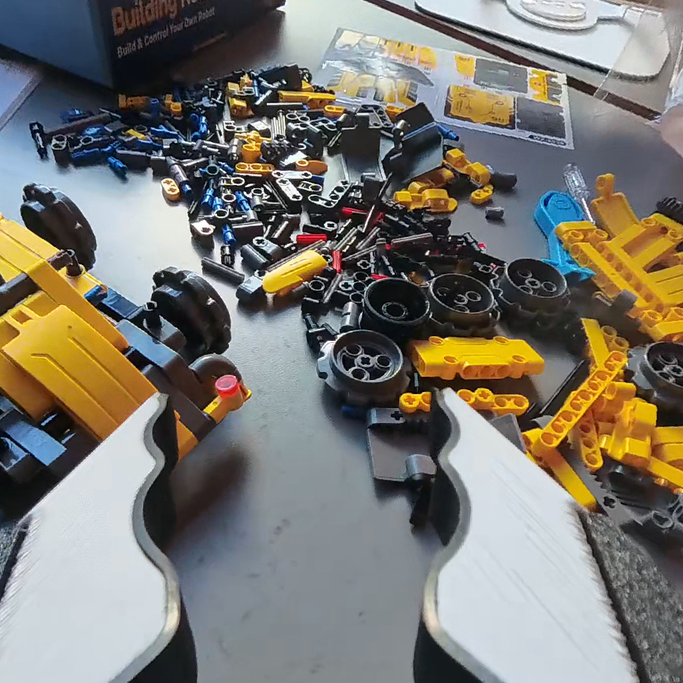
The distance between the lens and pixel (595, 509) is 8 inches.
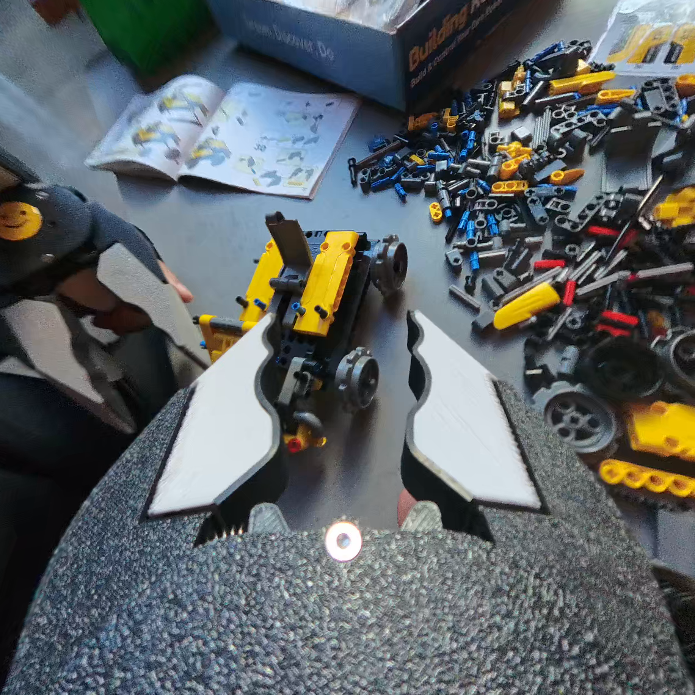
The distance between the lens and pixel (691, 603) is 5 inches.
